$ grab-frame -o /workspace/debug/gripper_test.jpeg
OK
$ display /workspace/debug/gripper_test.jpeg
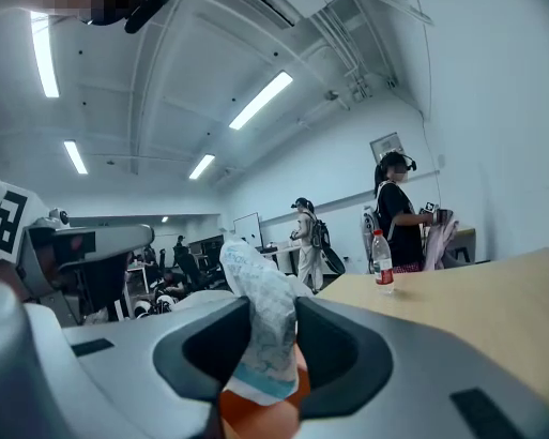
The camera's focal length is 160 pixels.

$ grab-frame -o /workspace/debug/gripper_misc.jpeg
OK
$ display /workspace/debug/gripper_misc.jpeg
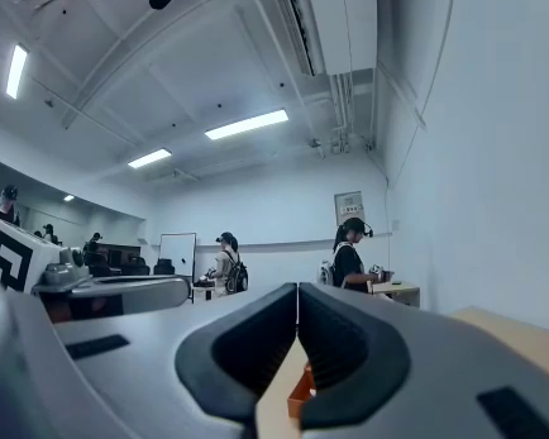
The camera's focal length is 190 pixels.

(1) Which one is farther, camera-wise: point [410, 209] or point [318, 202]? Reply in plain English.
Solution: Comparing how far point [410, 209] and point [318, 202] are from the camera, the farther is point [318, 202].
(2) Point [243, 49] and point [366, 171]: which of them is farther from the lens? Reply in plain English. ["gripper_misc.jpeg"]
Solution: Between point [243, 49] and point [366, 171], the one lying at greater depth is point [366, 171].
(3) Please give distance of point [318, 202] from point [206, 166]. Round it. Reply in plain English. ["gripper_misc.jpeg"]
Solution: A straight line from point [318, 202] to point [206, 166] would be 2.5 meters long.
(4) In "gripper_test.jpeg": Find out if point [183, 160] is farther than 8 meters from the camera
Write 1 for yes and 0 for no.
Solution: 0
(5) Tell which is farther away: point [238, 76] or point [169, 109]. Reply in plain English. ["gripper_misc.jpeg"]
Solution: In terms of distance to the camera, between point [238, 76] and point [169, 109] the larger belongs to point [169, 109].
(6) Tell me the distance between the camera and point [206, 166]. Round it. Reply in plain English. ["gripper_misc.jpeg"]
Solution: From where the picture was taken, point [206, 166] is about 3.9 meters away.
